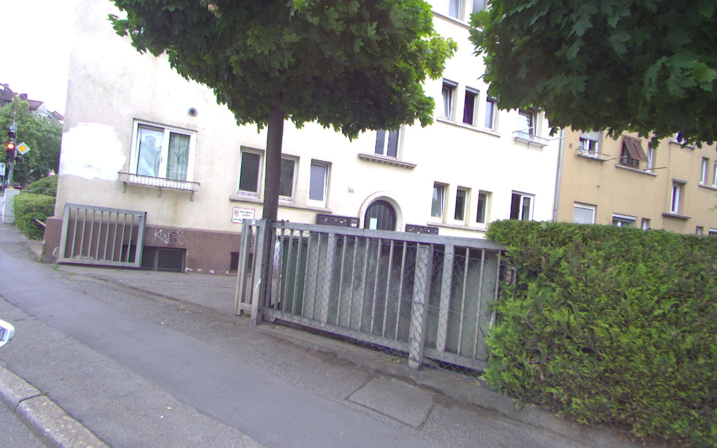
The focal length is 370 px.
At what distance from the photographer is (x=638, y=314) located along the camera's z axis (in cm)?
247

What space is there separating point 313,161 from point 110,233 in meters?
4.67

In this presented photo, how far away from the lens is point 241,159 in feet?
28.4

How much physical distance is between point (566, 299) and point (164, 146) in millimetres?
8013

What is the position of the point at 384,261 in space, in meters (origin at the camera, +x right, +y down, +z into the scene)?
(0.25, 0.28, 3.86)

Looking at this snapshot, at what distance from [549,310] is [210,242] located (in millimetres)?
7240

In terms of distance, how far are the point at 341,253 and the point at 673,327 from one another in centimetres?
285

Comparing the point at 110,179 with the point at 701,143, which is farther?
the point at 110,179

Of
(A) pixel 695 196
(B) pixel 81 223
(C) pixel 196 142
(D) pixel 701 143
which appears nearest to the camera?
(D) pixel 701 143

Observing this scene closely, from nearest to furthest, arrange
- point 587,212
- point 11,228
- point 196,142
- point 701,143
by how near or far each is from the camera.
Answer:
point 701,143
point 196,142
point 11,228
point 587,212

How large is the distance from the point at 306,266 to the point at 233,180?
4787mm

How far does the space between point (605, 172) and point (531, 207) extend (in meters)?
3.86

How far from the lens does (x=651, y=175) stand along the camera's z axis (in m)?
14.7

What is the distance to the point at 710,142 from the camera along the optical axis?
2.87 metres

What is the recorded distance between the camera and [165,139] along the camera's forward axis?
7886 mm

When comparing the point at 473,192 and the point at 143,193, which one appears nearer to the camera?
the point at 143,193

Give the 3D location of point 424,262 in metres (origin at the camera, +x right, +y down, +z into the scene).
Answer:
(0.59, 0.25, 3.36)

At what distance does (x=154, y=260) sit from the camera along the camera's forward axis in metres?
8.06

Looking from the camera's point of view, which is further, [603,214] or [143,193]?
[603,214]

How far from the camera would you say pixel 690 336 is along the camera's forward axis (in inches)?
91.9

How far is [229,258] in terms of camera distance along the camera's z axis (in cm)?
837

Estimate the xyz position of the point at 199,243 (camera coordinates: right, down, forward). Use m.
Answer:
(-3.53, 0.19, 8.13)

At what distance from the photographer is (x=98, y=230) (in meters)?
7.32
